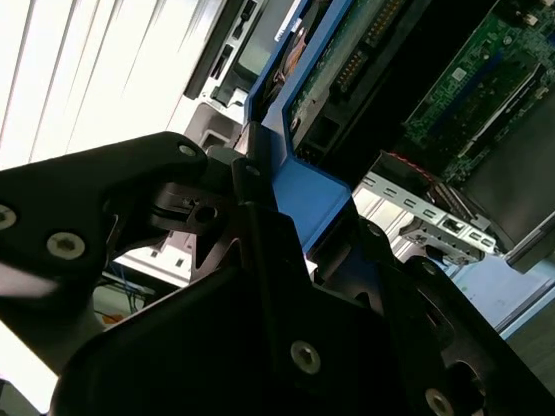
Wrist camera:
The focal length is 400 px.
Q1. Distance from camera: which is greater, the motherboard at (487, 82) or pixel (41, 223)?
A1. the motherboard at (487, 82)

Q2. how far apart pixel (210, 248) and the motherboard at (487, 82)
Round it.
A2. 41 cm

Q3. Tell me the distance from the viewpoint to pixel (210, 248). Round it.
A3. 11 cm

